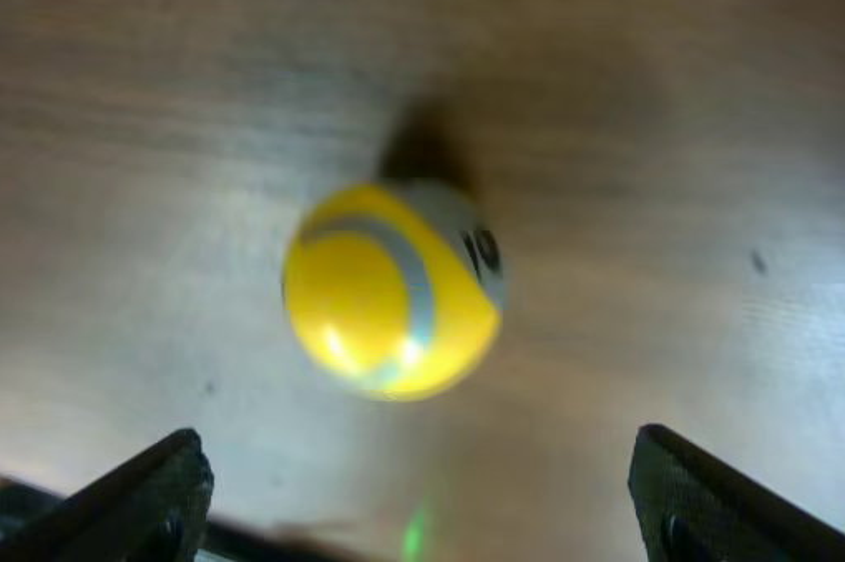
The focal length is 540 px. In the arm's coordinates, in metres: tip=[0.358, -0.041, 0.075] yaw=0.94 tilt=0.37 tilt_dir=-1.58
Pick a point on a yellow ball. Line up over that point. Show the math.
Yellow ball: pixel (392, 266)
Spot straight below the gripper: (472, 313)
Error right in the picture ≈ -0.018 m
Error up in the picture ≈ 0.011 m
Picture right, in the arm's axes = (cos(yaw), sin(yaw)) = (cos(0.94), sin(0.94)) = (0.590, 0.808)
Picture up, in the arm's axes = (-sin(yaw), cos(yaw)) = (-0.808, 0.590)
Move = error right × picture right + error up × picture up = -0.018 × (0.590, 0.808) + 0.011 × (-0.808, 0.590) = (-0.020, -0.008) m
New position = tip + move = (0.358, -0.041) + (-0.020, -0.008) = (0.338, -0.049) m
Length of the move = √((-0.020)² + (-0.008)²) = 0.022 m
Lined up to begin with (within 0.02 m)? 0.022 ≥ 0.02, so no
